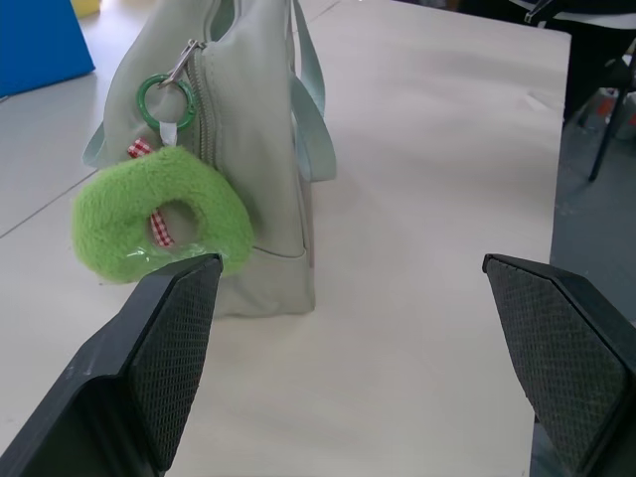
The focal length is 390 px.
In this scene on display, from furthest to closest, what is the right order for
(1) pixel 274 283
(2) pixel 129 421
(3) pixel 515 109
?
(3) pixel 515 109
(1) pixel 274 283
(2) pixel 129 421

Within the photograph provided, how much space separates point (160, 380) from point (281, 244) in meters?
0.135

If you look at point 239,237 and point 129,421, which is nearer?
point 129,421

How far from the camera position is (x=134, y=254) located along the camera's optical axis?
15.7 cm

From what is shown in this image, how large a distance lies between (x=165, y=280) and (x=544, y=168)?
0.403m

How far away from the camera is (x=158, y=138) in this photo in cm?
15.6

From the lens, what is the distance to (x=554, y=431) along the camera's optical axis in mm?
73

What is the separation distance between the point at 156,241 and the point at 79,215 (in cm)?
3.0

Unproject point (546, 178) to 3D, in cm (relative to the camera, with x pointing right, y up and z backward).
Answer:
(21.7, 5.9, -37.0)

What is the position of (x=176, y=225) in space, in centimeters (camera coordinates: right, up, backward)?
(-6.0, 0.6, -16.5)

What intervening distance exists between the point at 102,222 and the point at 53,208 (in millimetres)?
224

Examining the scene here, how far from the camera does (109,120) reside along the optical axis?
15.5cm

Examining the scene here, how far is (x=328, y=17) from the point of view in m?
0.649

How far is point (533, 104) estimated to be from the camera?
1.553ft

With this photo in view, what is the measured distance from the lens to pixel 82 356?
6.0 cm

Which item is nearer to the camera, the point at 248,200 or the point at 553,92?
the point at 248,200

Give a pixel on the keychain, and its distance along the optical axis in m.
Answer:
[159, 213], 0.159 m

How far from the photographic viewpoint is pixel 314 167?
0.232 meters
